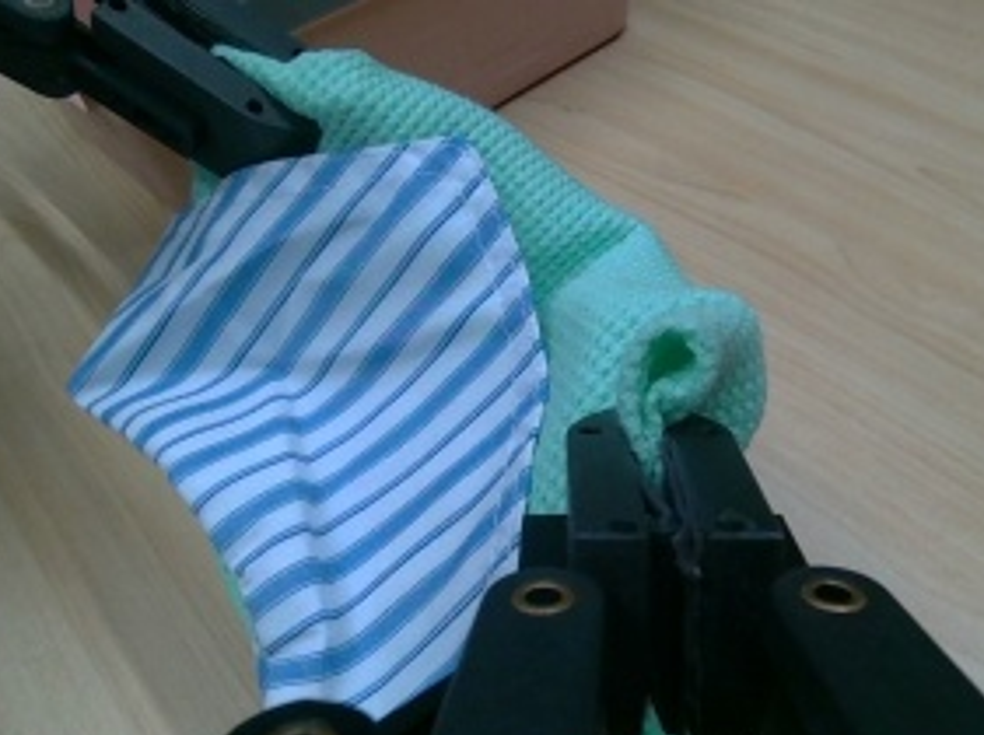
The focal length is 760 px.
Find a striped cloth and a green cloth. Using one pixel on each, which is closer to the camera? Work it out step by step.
Striped cloth: pixel (316, 358), depth ≈ 14.6 cm
Green cloth: pixel (649, 337), depth ≈ 10.8 cm
Comparison: 10.8 < 14.6
Closer: green cloth
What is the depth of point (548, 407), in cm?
13.1
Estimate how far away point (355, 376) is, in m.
0.144
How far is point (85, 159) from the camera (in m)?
0.359
